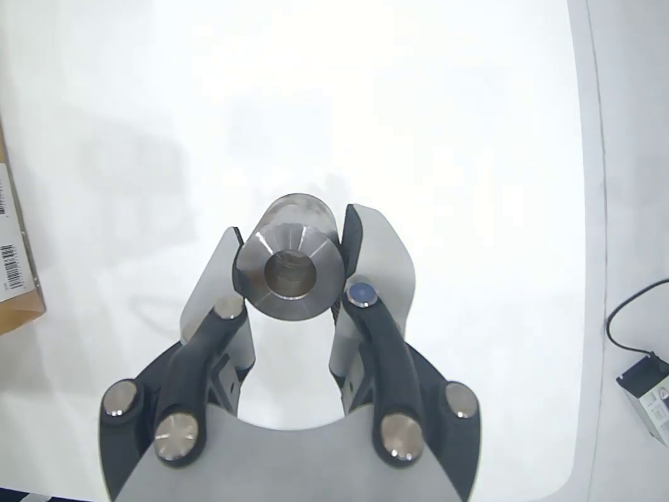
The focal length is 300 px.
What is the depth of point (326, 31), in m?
0.178
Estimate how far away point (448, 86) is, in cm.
17.6
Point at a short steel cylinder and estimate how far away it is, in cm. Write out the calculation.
Location: (293, 264)
Opposite edges: (235, 268), (338, 249)
Apparent span = sqrt((338 - 235)^2 + (268 - 249)^2) = 105 px
Physical span: about 3.4 cm
Depth = focal length * physical span / apparent span = 300 * 3.4 / 105 = 9.7 cm
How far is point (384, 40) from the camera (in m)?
0.176
